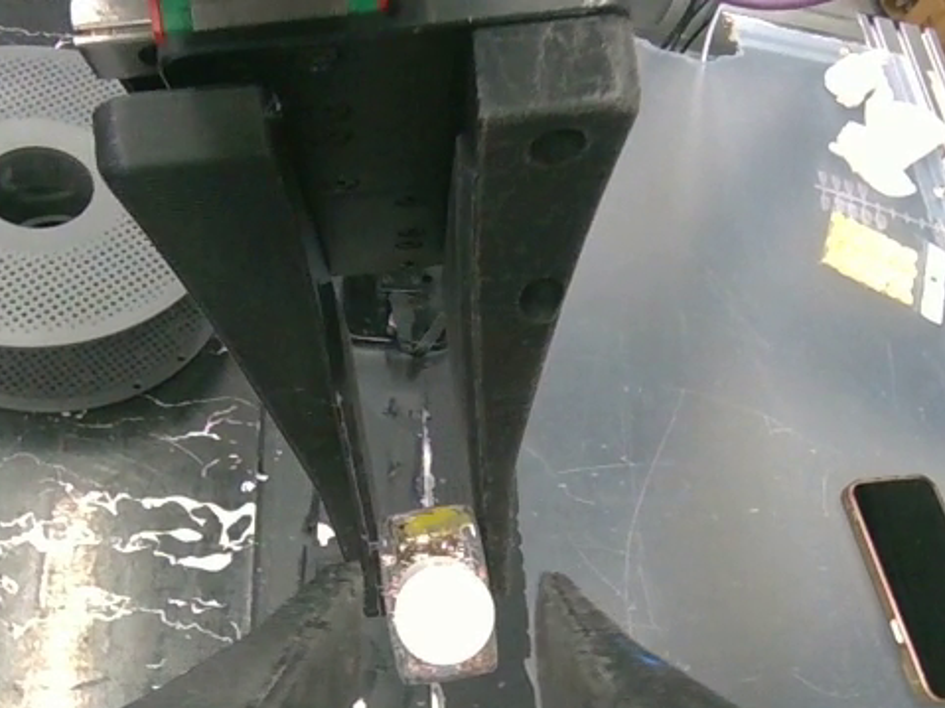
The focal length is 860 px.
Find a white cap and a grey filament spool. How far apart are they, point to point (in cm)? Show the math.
White cap: at (444, 602), depth ≈ 13.3 cm
Grey filament spool: at (32, 306), depth ≈ 41.0 cm
Difference in the image plane ≈ 22.8 cm
Depth difference = 41.0 - 13.3 = 27.7 cm
Straight-line distance = √(difference in the image plane² + depth difference²) = √(22.8² + 27.7²) = 35.9 cm
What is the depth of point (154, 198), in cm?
10.9
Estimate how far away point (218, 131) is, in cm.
10.5
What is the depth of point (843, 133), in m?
0.728
